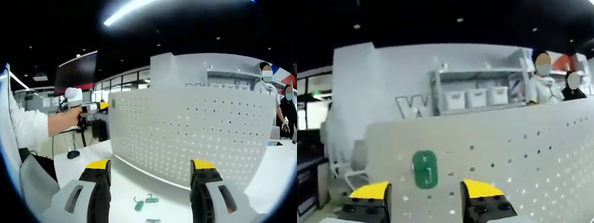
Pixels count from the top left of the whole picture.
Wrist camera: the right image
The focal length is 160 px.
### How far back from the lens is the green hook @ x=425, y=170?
Close to 6.4 inches.

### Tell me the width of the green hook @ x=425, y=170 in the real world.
Somewhere near 1.1 inches.

